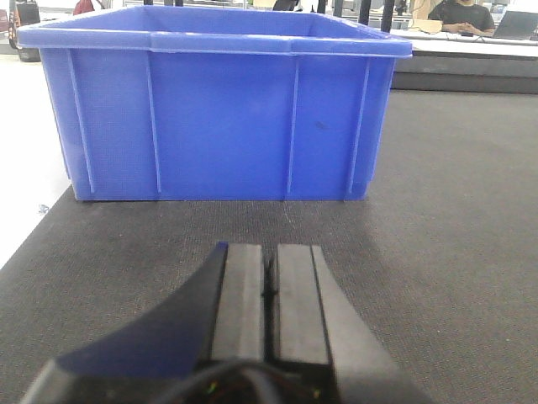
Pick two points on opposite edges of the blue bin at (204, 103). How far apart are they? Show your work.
Actual span ≈ 31.3 cm
Edge pixels: (53, 103), (386, 103)
Span in pixels = 386 − 53 = 333 px
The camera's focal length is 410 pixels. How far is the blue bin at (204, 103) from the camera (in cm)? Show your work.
Distance = focal length × actual span / span in pixels = 410 × 31.3 / 333 = 38.5 cm
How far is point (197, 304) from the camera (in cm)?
8.8
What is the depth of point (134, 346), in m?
0.074
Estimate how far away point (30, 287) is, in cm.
30.9
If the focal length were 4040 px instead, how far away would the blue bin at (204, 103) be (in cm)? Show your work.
Distance = focal length × actual span / span in pixels = 4040 × 31.3 / 333 = 379.7 cm
